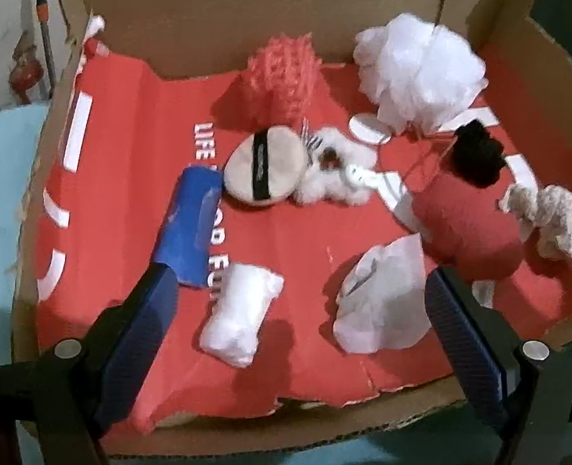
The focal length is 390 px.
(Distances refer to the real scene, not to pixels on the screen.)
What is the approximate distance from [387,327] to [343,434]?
6.4 centimetres

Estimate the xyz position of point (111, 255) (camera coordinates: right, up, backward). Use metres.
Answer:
(-0.092, -0.014, -0.189)

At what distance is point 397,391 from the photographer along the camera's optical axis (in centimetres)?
16.8

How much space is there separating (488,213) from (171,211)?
17.8 cm

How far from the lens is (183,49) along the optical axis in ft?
0.85

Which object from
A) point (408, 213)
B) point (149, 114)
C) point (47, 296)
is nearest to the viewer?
point (47, 296)

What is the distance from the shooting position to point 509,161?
0.854 feet

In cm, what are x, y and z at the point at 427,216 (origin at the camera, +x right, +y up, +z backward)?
(8.0, 0.7, -20.9)

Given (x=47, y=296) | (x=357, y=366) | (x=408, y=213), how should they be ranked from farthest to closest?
1. (x=408, y=213)
2. (x=357, y=366)
3. (x=47, y=296)

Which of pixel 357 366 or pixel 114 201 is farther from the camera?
pixel 114 201

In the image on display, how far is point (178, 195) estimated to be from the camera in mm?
215

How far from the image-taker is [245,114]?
264 millimetres

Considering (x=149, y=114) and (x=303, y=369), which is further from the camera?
(x=149, y=114)

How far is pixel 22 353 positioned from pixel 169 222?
0.11 metres

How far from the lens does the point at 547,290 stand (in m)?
0.21

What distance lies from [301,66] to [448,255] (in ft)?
0.47

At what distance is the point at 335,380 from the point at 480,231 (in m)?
0.11

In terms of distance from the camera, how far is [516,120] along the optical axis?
0.27 m

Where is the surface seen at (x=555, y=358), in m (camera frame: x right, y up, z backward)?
(0.058, -0.030, -0.067)

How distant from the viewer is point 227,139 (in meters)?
0.26

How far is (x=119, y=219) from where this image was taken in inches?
7.92

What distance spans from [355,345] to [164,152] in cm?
16.8

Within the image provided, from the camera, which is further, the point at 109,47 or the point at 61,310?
the point at 109,47
